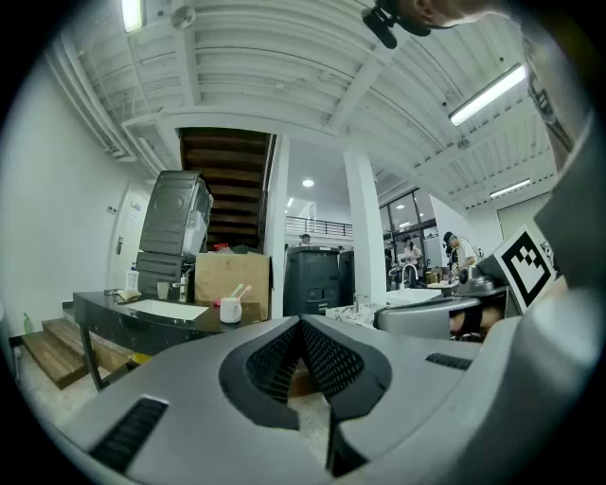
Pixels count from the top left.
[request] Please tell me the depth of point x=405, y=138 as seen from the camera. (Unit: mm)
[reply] Around 1566 mm.
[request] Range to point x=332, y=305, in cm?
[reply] Around 138.5 cm.
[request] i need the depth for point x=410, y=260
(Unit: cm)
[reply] Around 310.3 cm.
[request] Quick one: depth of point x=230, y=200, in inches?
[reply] Around 86.2 in.
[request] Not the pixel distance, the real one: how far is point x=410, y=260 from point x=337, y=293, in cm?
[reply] Around 285.8 cm.
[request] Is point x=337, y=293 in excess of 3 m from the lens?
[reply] Nope.
